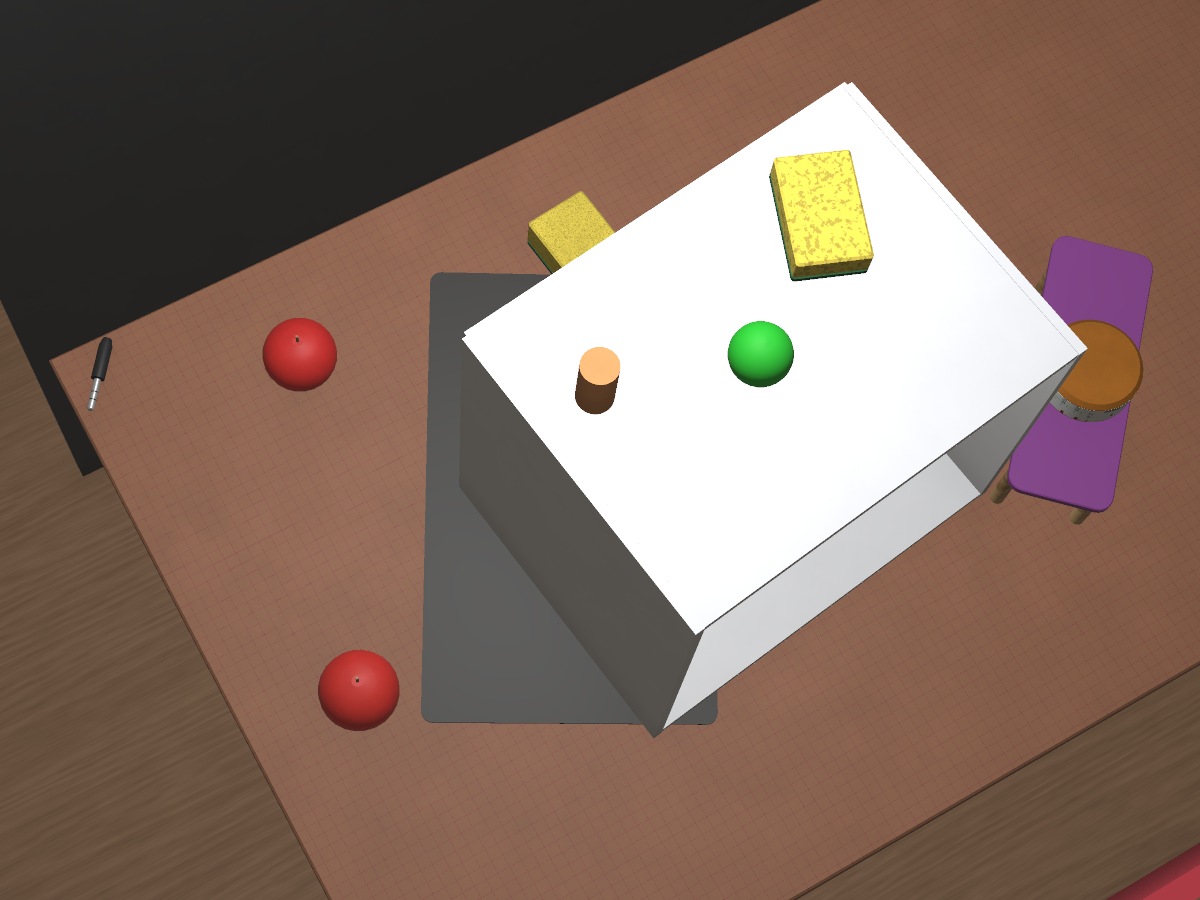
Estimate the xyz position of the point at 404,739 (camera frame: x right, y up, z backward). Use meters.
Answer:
(-0.165, -0.244, -1.784)

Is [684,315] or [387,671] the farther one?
[387,671]

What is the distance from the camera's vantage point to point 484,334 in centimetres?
156.7

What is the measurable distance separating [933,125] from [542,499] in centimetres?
63.7

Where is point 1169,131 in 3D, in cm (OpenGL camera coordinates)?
(55.0, 30.7, -204.5)

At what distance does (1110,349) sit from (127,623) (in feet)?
4.01

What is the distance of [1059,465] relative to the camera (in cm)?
181.8

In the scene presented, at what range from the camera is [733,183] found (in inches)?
64.00

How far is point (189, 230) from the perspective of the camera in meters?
2.14

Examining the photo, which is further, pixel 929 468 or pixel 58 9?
pixel 929 468

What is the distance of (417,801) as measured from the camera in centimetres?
176.6

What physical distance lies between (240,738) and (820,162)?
3.782ft

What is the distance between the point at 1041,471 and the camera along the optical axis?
71.43 inches

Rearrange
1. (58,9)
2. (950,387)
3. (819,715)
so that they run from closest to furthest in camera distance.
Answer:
(950,387)
(58,9)
(819,715)

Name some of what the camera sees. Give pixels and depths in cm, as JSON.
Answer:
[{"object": "sponge", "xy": [821, 215], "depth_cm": 158.9}, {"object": "can", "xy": [1100, 374], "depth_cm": 181.2}]

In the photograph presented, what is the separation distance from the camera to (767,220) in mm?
1616

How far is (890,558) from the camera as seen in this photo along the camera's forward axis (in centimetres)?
186.0

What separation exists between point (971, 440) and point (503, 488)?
1.371ft
